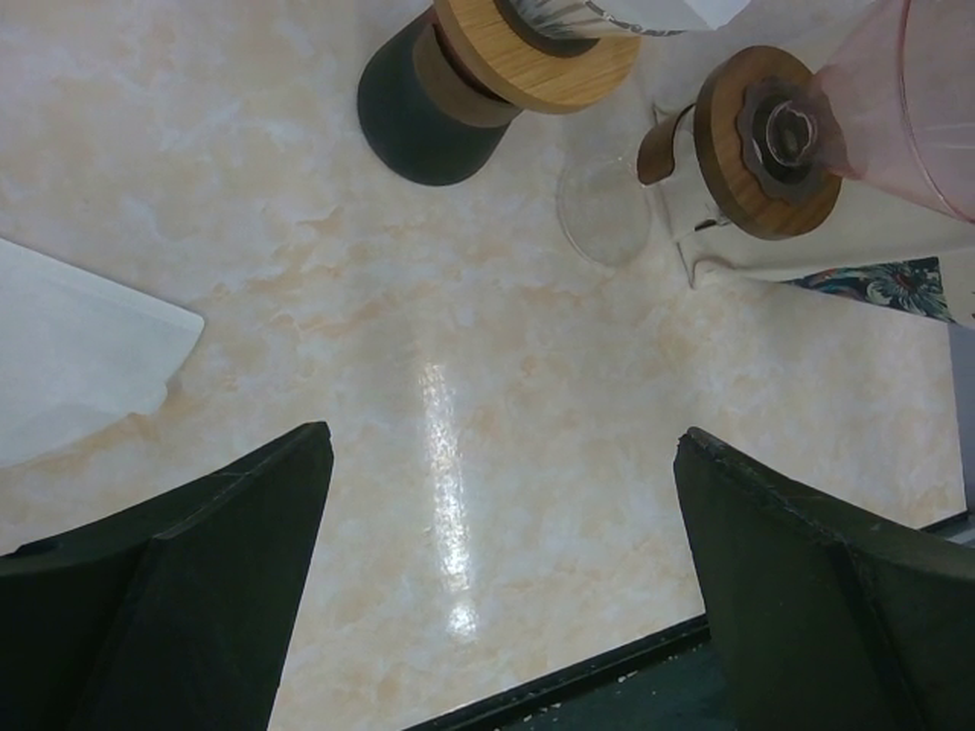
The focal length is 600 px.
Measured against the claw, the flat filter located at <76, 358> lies left.
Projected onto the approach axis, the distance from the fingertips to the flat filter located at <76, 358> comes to 0.10 metres.
